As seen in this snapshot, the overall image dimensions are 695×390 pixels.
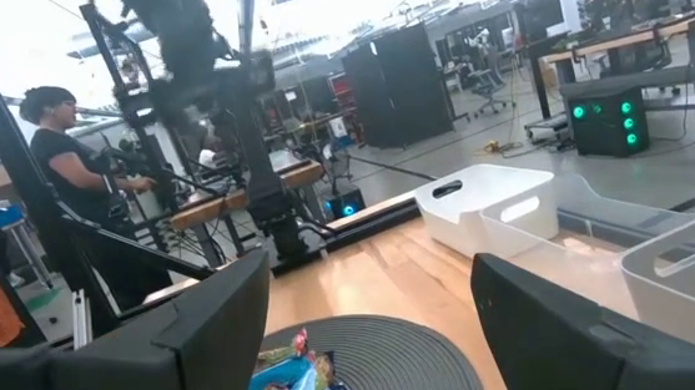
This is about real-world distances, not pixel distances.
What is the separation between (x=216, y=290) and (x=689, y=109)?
3.751 m

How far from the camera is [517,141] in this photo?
13.879ft

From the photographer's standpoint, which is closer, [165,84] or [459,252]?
[165,84]

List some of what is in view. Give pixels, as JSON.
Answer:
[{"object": "person", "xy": [64, 166]}]

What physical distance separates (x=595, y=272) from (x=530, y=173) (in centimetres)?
26.3

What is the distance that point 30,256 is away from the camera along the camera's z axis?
11.893 ft

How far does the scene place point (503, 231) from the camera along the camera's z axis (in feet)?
1.449

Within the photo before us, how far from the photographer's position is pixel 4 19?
3.491m

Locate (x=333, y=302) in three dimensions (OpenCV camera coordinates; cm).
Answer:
(-2.0, 15.4, 57.4)

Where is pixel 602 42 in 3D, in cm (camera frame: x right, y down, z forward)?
(194.5, -116.3, 311.0)

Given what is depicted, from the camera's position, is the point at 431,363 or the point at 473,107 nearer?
the point at 431,363

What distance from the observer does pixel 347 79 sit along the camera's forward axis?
520.1 centimetres

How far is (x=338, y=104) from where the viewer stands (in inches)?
203.73

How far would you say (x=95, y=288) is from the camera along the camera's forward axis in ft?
2.263

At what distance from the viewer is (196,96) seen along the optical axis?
0.474 metres

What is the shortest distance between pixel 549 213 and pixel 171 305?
544 millimetres

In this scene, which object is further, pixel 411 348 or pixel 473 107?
pixel 473 107

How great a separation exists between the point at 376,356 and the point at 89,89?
4465mm
